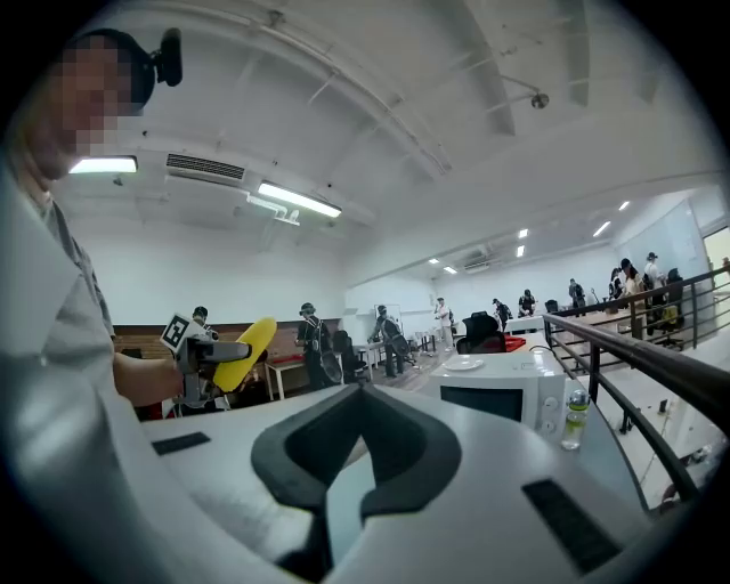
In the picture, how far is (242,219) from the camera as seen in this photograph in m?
2.53

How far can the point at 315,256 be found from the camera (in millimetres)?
3654

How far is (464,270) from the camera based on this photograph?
558.3 centimetres

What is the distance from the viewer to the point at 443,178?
92.48 inches

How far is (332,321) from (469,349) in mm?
2987

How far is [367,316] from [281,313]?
2.20 m

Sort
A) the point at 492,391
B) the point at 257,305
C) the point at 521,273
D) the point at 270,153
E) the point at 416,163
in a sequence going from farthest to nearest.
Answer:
the point at 521,273, the point at 257,305, the point at 416,163, the point at 270,153, the point at 492,391

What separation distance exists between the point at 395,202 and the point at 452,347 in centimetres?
459.9

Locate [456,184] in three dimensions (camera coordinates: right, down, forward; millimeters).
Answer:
(1417, -1753, 2211)

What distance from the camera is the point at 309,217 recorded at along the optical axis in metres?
2.87

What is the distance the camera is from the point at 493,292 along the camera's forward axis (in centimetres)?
530.3

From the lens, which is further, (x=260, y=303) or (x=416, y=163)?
(x=260, y=303)

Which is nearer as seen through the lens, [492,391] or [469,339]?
[492,391]

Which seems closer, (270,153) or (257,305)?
(270,153)

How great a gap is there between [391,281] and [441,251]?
115.09 inches

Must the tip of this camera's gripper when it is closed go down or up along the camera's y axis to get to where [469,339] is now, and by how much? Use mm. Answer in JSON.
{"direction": "down", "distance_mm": 259}

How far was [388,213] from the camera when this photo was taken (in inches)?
123.09

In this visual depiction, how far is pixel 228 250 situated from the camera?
2463 mm

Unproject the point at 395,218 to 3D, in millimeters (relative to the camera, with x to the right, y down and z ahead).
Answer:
(557, -1469, 3026)

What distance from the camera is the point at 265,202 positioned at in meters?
1.79

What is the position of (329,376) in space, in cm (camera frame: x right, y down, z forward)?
(-54.2, 119.5, 241.6)

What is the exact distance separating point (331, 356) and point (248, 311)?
5.262ft

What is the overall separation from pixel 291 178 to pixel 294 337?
2.73 m

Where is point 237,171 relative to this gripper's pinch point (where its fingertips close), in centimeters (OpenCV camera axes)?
(-130.2, -134.2, 119.0)

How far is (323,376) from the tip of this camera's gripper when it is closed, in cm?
266.3

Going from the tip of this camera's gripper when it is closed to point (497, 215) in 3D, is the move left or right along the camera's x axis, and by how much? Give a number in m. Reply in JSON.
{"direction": "right", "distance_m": 1.803}

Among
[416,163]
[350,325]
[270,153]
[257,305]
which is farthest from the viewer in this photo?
[350,325]
